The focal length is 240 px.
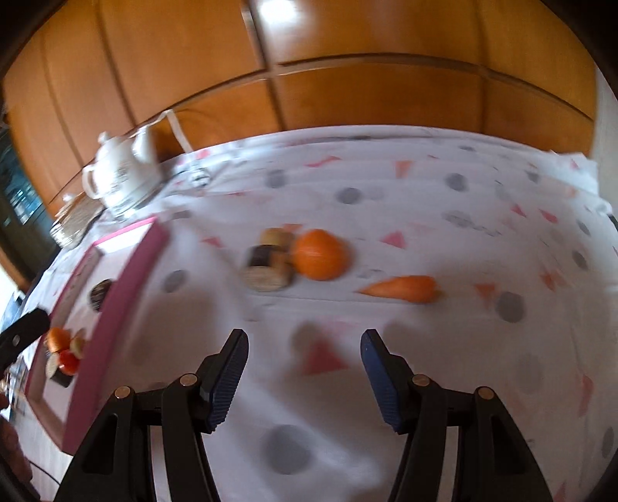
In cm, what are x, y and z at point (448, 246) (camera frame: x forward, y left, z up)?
(18.2, -12.8, 2.1)

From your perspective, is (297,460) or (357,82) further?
(357,82)

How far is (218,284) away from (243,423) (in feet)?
0.392

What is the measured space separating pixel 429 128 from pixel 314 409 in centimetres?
42.7

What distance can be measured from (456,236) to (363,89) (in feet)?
0.977

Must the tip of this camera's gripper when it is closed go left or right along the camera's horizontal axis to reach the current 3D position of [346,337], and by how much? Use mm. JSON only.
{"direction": "right", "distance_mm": 27}

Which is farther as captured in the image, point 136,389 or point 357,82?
point 357,82

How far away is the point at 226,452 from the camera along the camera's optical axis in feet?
0.341

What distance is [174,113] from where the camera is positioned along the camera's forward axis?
0.377m

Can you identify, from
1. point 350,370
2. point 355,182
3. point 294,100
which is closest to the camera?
point 350,370

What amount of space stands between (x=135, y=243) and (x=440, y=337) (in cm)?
37.6

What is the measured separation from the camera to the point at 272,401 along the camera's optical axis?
4.96 inches

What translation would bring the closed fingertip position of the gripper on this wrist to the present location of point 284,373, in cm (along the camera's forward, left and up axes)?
(0.9, 1.3, -2.9)

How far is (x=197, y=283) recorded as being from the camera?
203 millimetres

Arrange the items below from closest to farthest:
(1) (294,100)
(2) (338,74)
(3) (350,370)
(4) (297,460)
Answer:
(4) (297,460) < (3) (350,370) < (2) (338,74) < (1) (294,100)

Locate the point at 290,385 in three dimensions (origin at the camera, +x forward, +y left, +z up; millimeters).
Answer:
(132, 8, -70)

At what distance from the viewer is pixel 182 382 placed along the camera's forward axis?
0.072 meters

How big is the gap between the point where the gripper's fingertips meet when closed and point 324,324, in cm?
3.1

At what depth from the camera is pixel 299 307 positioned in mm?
170

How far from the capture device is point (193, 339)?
6.42 inches

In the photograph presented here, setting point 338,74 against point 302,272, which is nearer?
point 302,272

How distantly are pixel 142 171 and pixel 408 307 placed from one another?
0.497 metres

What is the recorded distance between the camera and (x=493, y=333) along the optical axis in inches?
4.75

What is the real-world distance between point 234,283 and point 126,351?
12.5cm

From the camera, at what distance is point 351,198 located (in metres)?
0.251

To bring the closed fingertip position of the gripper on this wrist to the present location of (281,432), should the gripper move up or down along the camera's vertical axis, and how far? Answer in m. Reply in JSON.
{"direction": "down", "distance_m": 0.056}

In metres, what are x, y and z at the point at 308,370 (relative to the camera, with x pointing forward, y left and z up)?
(0.137, -0.003, -0.062)
